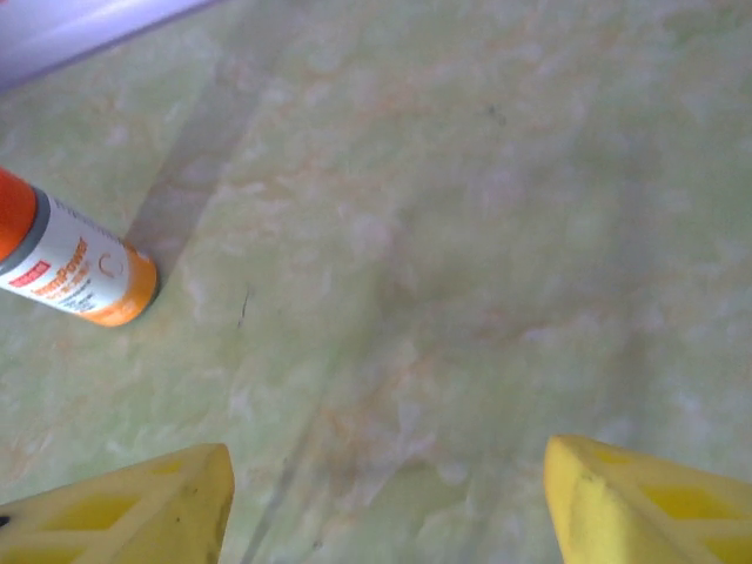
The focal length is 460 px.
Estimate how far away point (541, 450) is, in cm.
20.5
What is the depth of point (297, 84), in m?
0.334
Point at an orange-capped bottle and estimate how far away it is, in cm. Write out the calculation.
Pixel: (72, 264)
Edge pixels: (38, 301), (86, 219)
Span in the image = √((86 − 38)² + (301 − 219)²) = 95 px
Actual span ≈ 5.0 cm
Depth = focal length × actual span ÷ span in the image = 460 × 5.0 ÷ 95 = 24.2 cm
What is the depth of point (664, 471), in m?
0.073
